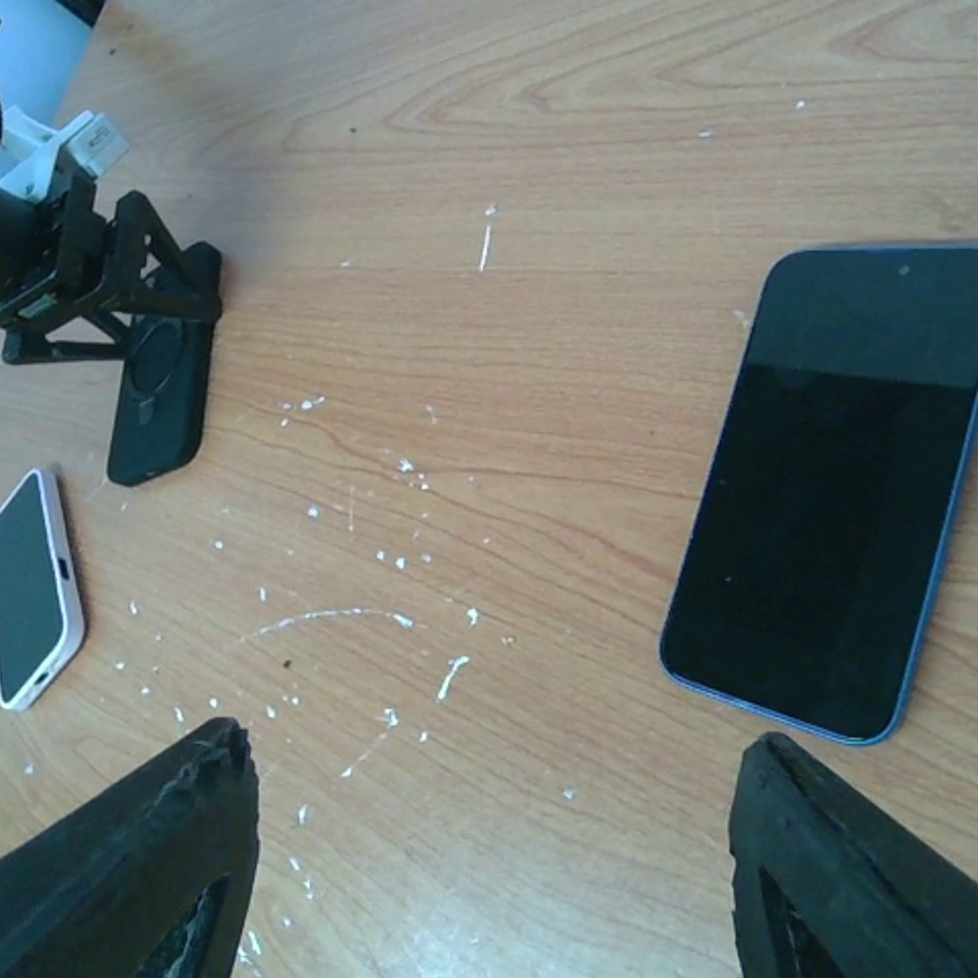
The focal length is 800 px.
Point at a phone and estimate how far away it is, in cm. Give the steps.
Location: (818, 549)
Edge pixels: (771, 716), (895, 247)
Size in the image = sqrt((895 - 771)^2 + (716 - 247)^2) = 485 px
Actual size ≈ 14.8 cm
Distance from the camera = focal length * actual size / size in the image = 800 * 14.8 / 485 = 24.4 cm
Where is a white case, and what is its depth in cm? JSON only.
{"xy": [51, 508], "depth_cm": 50.4}
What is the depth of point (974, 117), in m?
0.25
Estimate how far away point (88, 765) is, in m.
0.42
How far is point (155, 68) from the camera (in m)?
0.65
